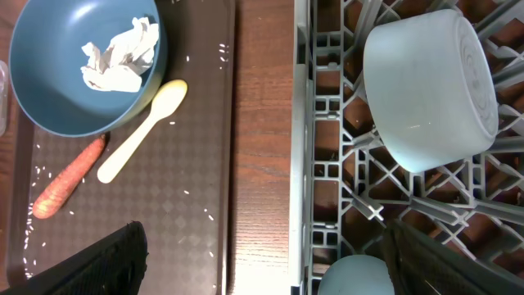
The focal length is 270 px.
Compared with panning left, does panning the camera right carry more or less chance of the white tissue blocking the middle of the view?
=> less
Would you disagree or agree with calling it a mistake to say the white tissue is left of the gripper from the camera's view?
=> disagree
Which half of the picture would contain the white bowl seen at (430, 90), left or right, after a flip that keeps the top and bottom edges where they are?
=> left
